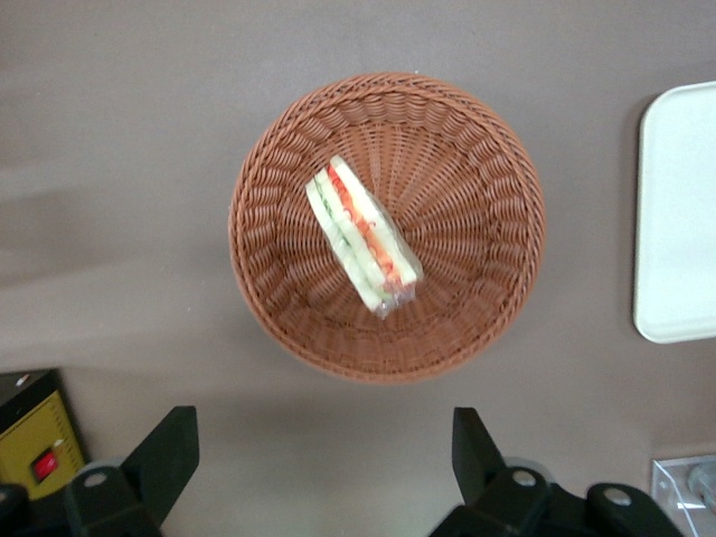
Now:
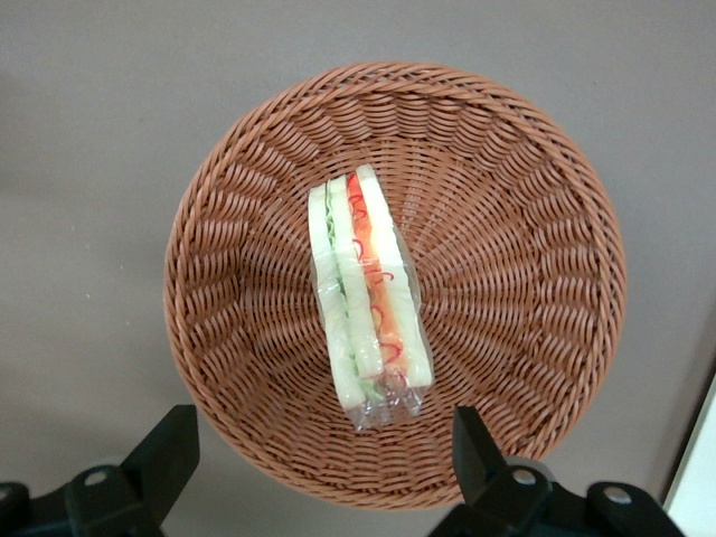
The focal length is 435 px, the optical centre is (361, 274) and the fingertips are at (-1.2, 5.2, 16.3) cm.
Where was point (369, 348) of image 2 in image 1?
[373, 270]
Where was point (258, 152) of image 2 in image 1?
[264, 175]
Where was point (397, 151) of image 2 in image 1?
[353, 136]
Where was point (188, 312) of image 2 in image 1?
[259, 293]
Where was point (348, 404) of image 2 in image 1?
[372, 307]
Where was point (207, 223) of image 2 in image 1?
[249, 232]
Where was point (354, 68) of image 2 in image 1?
[304, 99]
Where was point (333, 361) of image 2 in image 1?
[356, 286]
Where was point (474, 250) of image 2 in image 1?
[430, 183]
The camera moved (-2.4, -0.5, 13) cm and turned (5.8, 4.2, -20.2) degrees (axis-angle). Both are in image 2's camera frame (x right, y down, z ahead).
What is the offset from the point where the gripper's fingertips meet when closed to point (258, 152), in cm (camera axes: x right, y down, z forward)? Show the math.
In image 1: (264, 175)
Lens distortion: small
With the camera's turn undone = (264, 175) rotated by (-5.8, -4.2, 20.2) degrees = (266, 186)
Shift in y = 186 − 152 = 34 px
Pixels from centre = 186 − 274 = -88 px
Depth = (focal length × move down − pixels from centre × move ahead) / shift = (435 × (-0.5) − (-88) × 13) / 34 = (-217.5 − (-1144)) / 34 = 926.5 / 34 = 27.2 cm
Right of the camera = (x − centre x) × depth / focal length = (258 − 361) × 27.2 / 435 = -6.4 cm
Down from the camera = (y − centre y) × depth / focal length = (152 − 274) × 27.2 / 435 = -7.6 cm
Offset = (right, down, depth) − fingertips = (-6.4, -7.6, 27.2) − (-1.2, 5.2, 16.3) = (-5.2, -12.8, 10.9) cm
Between the fingers? no
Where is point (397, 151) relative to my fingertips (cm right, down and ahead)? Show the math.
In image 1: (353, 136)
Lens distortion: small
With the camera's turn undone = (353, 136) rotated by (-5.8, -4.2, 20.2) degrees = (362, 182)
Shift in x = 362 − 397 = -35 px
Pixels from centre = 362 − 361 = 1 px
Depth = (focal length × move right − pixels from centre × move ahead) / shift = (435 × (-2.4) − 1 × 13) / (-35) = (-1044 − 13) / (-35) = -1057 / (-35) = 30.2 cm
Right of the camera = (x − centre x) × depth / focal length = (397 − 361) × 30.2 / 435 = 2.5 cm
Down from the camera = (y − centre y) × depth / focal length = (151 − 274) × 30.2 / 435 = -8.5 cm
Offset = (right, down, depth) − fingertips = (2.5, -8.5, 30.2) − (-1.2, 5.2, 16.3) = (3.7, -13.7, 13.9) cm
Between the fingers? no
